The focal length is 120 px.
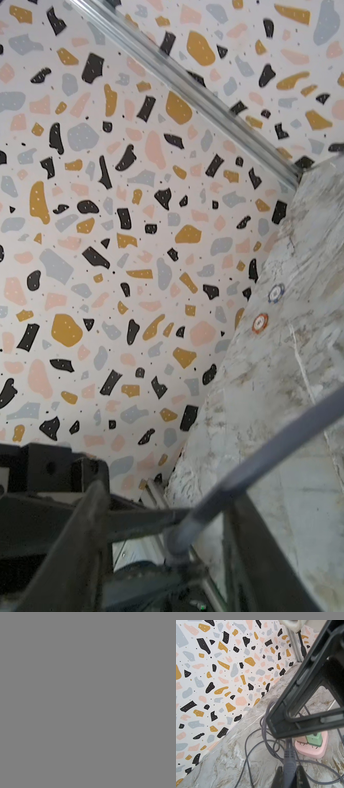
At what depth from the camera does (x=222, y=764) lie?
540mm

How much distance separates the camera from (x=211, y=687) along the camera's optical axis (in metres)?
0.615

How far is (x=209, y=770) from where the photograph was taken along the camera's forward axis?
55.5 cm

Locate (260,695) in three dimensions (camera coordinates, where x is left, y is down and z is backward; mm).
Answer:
(-7, -45, -757)

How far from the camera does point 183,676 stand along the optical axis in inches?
21.85

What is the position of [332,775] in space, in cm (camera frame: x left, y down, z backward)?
(-19.8, 18.4, -29.1)

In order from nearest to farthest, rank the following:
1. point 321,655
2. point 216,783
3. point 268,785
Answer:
point 321,655 < point 268,785 < point 216,783

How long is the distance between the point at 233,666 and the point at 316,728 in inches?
24.70

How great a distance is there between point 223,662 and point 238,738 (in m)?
0.338

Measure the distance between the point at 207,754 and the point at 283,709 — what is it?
0.651 meters

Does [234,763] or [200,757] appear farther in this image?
[200,757]

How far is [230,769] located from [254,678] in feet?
1.431

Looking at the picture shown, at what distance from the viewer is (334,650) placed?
6.3 cm

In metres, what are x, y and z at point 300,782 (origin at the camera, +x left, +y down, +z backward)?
(-0.025, 0.046, -0.071)

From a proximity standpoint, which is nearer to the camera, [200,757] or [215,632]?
[215,632]

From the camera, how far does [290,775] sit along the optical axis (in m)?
0.084

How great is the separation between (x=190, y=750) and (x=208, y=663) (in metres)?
0.371

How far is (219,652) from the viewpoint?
1.964 ft

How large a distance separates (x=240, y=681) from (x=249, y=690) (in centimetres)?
7.0

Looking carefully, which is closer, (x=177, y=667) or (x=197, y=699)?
(x=177, y=667)

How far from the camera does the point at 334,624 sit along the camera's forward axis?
6.0 centimetres

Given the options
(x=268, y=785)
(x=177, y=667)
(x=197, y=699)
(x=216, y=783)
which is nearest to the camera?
(x=268, y=785)

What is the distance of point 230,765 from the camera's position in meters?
0.513
